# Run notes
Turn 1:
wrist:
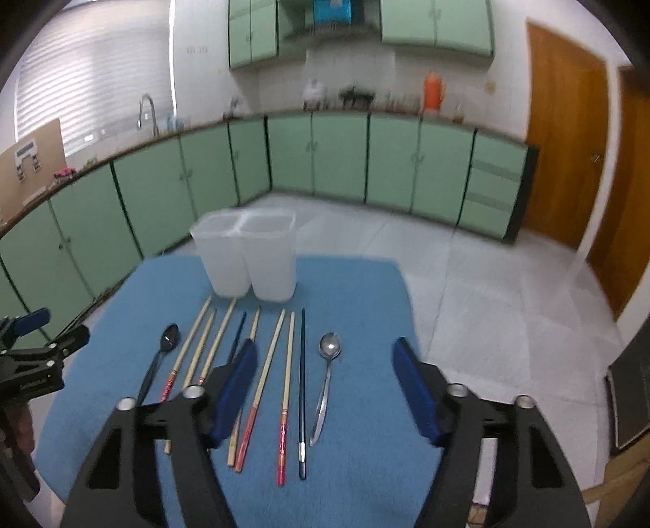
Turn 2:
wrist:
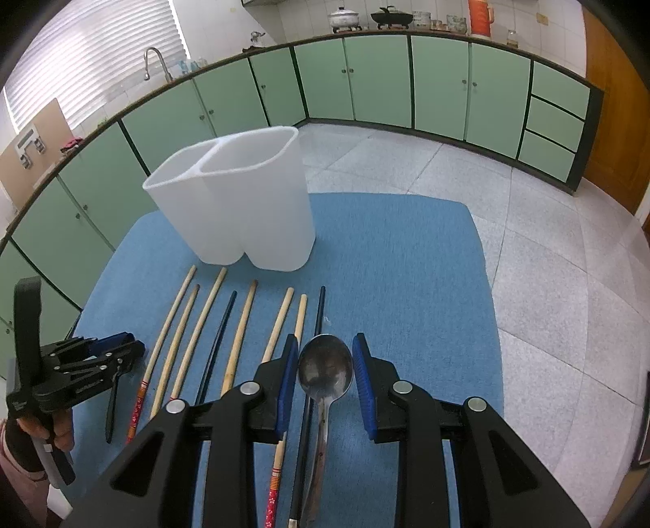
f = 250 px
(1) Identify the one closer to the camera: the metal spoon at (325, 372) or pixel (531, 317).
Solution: metal spoon at (325, 372)
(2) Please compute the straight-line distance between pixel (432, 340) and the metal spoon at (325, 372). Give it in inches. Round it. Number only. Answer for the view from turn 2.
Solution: 4
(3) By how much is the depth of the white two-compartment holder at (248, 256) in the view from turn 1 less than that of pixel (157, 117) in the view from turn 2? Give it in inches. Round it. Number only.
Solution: 23
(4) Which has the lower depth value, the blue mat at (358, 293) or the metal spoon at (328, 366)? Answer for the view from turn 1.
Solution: metal spoon
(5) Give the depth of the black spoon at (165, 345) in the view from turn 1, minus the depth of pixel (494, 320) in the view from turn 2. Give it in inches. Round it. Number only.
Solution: 5
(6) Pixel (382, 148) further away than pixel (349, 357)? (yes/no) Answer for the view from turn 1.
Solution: yes
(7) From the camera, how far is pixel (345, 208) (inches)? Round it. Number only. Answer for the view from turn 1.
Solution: 75
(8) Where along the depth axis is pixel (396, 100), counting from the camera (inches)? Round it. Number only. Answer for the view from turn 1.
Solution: 57
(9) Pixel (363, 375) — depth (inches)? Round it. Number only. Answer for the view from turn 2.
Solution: 3
